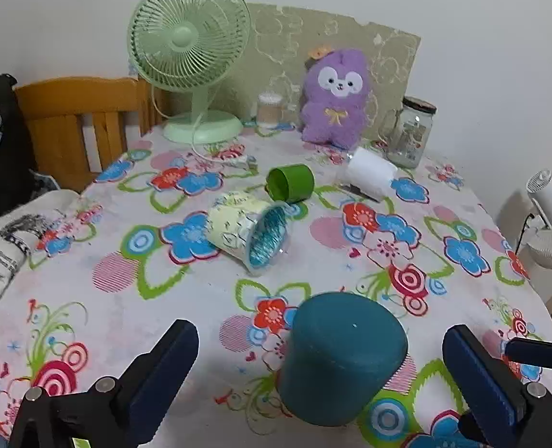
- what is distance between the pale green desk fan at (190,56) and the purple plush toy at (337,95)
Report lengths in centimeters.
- 29.4 cm.
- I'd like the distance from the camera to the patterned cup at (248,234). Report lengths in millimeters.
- 273 mm.
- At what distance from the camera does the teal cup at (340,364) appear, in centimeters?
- 12.6 cm.
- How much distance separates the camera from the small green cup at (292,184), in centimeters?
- 38.5 cm.
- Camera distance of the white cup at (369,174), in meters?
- 0.419 m.
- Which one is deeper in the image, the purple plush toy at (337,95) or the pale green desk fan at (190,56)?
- The purple plush toy.
